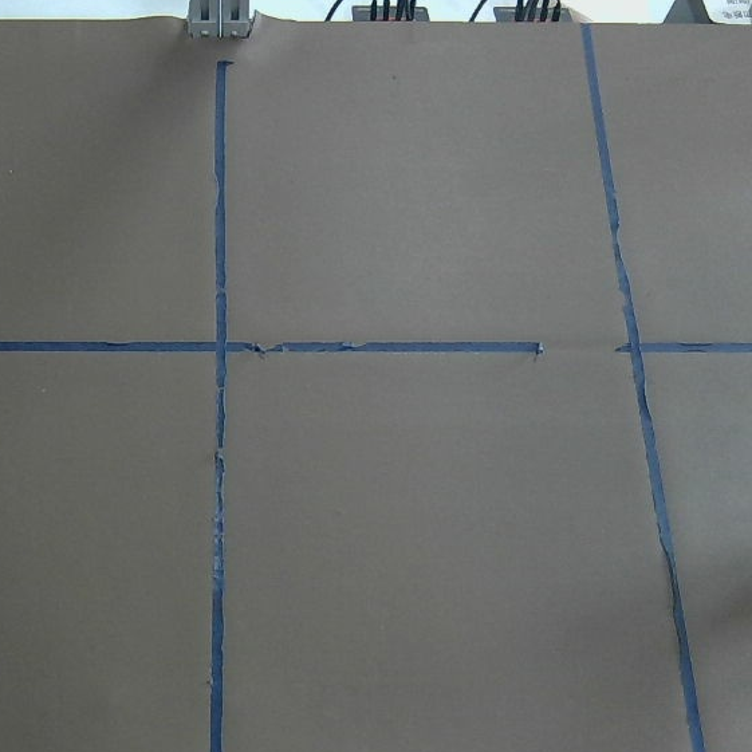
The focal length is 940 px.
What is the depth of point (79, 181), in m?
0.969
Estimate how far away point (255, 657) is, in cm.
79.6
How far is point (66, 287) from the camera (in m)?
0.925
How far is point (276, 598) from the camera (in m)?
0.819
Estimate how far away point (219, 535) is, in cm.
82.7
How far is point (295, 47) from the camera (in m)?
1.028
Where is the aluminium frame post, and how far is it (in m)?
(217, 7), 0.989 m
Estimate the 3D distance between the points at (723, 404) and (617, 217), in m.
0.217
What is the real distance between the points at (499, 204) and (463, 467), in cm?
29.5
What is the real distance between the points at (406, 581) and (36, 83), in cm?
65.8
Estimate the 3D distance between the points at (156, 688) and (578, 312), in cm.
53.8
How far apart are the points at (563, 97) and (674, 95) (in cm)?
12.0
